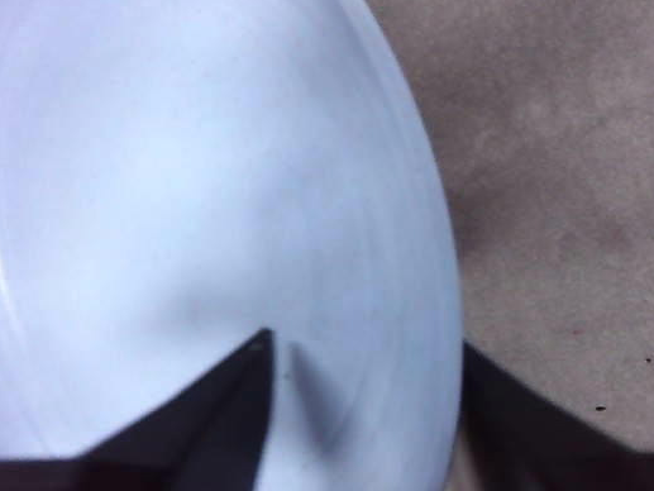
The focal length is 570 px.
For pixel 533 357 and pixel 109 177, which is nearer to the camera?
pixel 109 177

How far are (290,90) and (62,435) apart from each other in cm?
12.3

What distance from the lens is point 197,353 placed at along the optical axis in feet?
0.503

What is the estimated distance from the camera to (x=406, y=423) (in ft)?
0.364

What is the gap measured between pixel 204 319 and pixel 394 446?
0.060 m

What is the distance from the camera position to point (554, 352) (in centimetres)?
30.4

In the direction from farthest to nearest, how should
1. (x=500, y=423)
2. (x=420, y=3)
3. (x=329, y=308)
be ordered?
(x=420, y=3)
(x=329, y=308)
(x=500, y=423)

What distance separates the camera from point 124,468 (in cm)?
6.9

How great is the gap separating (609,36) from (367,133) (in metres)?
0.185

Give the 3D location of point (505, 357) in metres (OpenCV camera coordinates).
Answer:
(0.102, 0.064, 0.328)

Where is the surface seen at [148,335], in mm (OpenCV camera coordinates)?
(-48, 24, 157)

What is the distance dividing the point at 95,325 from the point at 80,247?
0.89 inches

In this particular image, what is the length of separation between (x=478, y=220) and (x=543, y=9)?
110 millimetres

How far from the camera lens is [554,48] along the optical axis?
251mm

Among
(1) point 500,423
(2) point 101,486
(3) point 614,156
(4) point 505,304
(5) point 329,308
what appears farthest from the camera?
(4) point 505,304

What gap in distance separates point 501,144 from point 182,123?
18.8cm

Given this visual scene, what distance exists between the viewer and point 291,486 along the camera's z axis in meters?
0.132

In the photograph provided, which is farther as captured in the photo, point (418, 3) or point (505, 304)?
point (505, 304)

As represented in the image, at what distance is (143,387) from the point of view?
0.527 ft

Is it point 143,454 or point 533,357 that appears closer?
point 143,454

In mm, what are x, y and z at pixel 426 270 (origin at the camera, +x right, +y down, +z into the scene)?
(15, 4, 84)

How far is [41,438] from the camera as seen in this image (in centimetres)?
17.7

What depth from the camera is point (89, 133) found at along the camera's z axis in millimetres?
158
